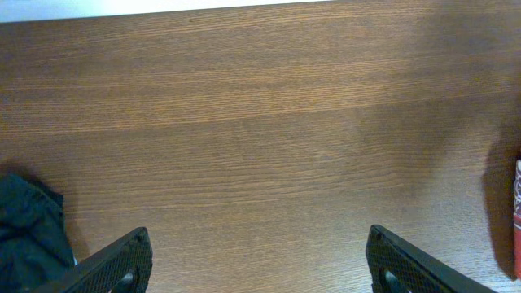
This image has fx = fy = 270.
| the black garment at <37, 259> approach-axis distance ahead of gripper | 5.1 inches |
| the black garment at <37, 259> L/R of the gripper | left |
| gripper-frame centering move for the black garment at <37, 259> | 9.5 inches left; 6.3 inches down |
